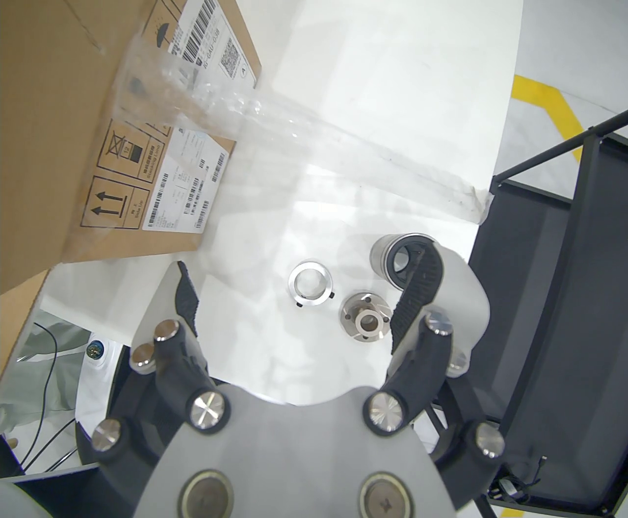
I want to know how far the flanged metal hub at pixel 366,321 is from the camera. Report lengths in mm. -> 265
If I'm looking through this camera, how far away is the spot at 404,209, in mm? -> 260
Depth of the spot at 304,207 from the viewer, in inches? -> 10.9
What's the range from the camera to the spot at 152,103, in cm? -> 15.1
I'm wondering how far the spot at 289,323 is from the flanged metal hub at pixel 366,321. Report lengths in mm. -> 92
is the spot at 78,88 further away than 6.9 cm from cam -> Yep
